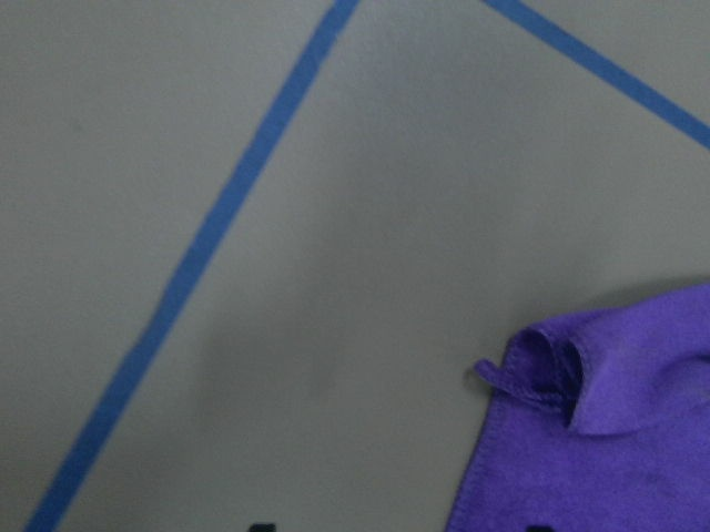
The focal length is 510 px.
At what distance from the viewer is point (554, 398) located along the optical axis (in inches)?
8.60

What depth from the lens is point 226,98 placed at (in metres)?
0.20

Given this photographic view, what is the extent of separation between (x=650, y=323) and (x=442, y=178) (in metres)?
0.11

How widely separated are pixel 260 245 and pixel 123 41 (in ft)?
0.31

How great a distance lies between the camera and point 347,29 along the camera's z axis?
0.21m

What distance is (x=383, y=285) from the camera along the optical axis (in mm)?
213

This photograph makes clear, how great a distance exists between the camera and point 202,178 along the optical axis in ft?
0.66

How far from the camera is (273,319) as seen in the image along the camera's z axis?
0.20 m

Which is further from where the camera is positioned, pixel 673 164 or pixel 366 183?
pixel 673 164

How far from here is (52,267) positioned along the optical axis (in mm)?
190

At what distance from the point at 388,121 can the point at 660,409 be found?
17.3 cm

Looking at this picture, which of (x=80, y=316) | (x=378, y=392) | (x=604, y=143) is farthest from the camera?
(x=604, y=143)

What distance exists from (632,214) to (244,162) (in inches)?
6.90

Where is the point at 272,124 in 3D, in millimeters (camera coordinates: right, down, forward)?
(-34, -56, 206)

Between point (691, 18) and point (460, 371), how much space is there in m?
0.20

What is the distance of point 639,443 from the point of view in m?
0.23

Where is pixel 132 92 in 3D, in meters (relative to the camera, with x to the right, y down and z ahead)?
(-0.086, -0.066, 0.197)

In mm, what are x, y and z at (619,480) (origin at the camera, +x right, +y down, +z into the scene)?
(118, 97, 230)

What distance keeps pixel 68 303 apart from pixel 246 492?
10.0 cm

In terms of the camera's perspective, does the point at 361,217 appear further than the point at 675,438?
No

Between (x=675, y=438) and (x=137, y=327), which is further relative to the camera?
(x=675, y=438)

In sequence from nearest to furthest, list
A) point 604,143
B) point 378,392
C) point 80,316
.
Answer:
1. point 80,316
2. point 378,392
3. point 604,143

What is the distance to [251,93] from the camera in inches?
8.07
